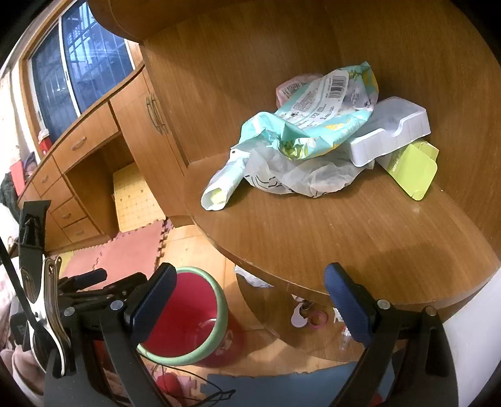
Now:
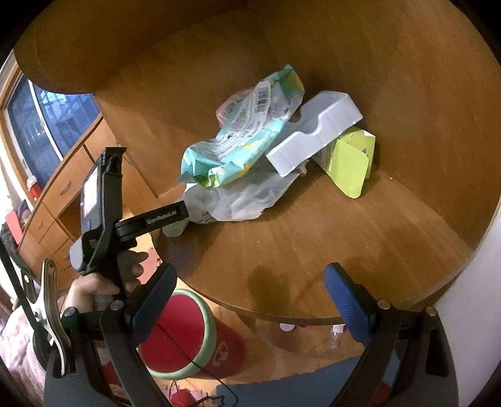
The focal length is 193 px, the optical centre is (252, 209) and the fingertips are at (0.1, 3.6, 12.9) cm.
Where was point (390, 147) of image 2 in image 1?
[447, 163]
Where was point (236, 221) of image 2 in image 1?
[305, 196]
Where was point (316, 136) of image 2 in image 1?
[395, 137]
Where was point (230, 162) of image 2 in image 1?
[319, 137]
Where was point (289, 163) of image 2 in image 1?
[366, 155]
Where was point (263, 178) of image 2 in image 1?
[337, 163]
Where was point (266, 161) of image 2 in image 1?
[343, 146]
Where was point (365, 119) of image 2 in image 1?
[431, 133]
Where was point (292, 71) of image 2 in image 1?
[369, 69]
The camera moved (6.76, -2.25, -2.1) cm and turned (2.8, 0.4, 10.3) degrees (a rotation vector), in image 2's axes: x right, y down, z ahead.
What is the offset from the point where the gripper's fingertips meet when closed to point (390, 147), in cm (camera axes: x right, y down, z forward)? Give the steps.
Same point in image 1: (447, 163)
Lens distortion: too large to triangulate
Depth ≈ 15.6 cm
Right of the camera ≈ 14.5 cm
Down from the camera ≈ -6.5 cm
Offset = (right, down, depth) - fingertips = (14.5, -6.5, 15.6) - (0.1, 3.6, 12.9) = (14.4, -10.1, 2.7) cm
Would closing now pinch that exact spot? no
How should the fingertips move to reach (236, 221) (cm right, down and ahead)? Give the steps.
Same point in image 1: (305, 196)
Lens distortion: small
Without the rotation = (305, 196) rotated by (-2.8, -0.4, -10.3) degrees = (301, 196)
Shift in x = 301 - 236 = 65 px
Pixels from centre = 301 - 252 = 49 px
Depth = (focal length × move right - pixels from centre × move ahead) / shift = (193 × 6.76 - 49 × (-2.1)) / 65 = (1304.68 - (-102.9)) / 65 = 1407.58 / 65 = 21.7 cm
Right of the camera = (x - centre x) × depth / focal length = (236 - 252) × 21.7 / 193 = -1.8 cm
Down from the camera = (y - centre y) × depth / focal length = (221 - 209) × 21.7 / 193 = 1.3 cm
Offset = (right, down, depth) - fingertips = (-1.8, 1.3, 21.7) - (0.1, 3.6, 12.9) = (-1.9, -2.3, 8.8) cm
Would closing now pinch that exact spot? no
